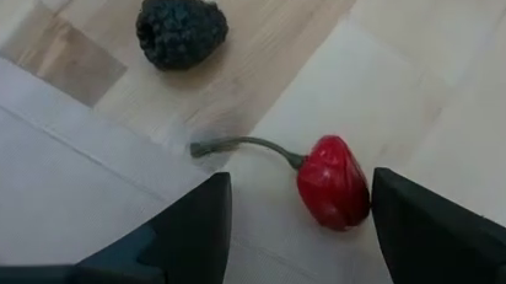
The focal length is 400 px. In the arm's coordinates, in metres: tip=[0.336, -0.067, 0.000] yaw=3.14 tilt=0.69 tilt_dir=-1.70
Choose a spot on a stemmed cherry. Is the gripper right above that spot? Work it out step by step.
Stemmed cherry: pixel (330, 180)
Where the gripper would land: (300, 187)
Gap right in the image ~ 0.008 m
Gap up in the image ~ 0.001 m
Image right, in the arm's axes = (cos(yaw), sin(yaw)) = (cos(3.14), sin(3.14)) = (-1.000, 0.002)
Image up, in the arm's axes = (-sin(yaw), cos(yaw)) = (-0.002, -1.000)
Move = gap right * image right + gap up * image up = 0.008 * (-1.000, 0.002) + 0.001 * (-0.002, -1.000) = (-0.008, -0.001) m
Target = tip + move = (0.336, -0.067) + (-0.008, -0.001) = (0.328, -0.068) m
Distance to move = sqrt((-0.008)**2 + (-0.001)**2) = 0.008 m
Lined up (within 0.02 m)? 0.008 < 0.02, so yes
